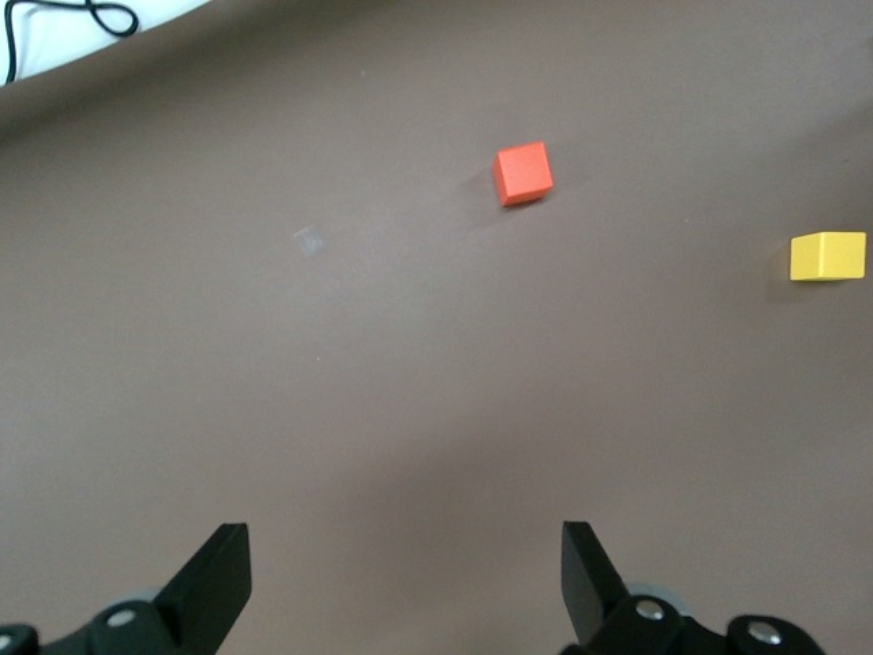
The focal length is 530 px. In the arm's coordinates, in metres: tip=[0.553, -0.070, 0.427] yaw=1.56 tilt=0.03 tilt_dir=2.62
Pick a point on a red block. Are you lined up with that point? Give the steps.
Red block: pixel (523, 176)
Spot straight below the gripper: (426, 366)
Error right in the image: about 0.103 m
Error up in the image: about 0.198 m
Image right, in the arm's axes = (cos(yaw), sin(yaw)) = (cos(1.56), sin(1.56)) = (0.011, 1.000)
Image up, in the arm's axes = (-sin(yaw), cos(yaw)) = (-1.000, 0.011)
Move = error right * image right + error up * image up = 0.103 * (0.011, 1.000) + 0.198 * (-1.000, 0.011) = (-0.197, 0.105) m
Goal = tip + move = (0.553, -0.070) + (-0.197, 0.105) = (0.356, 0.035) m
Length of the move = sqrt((-0.197)^2 + 0.105^2) = 0.223 m
Lined up (within 0.02 m)? 0.223 >= 0.02, so no
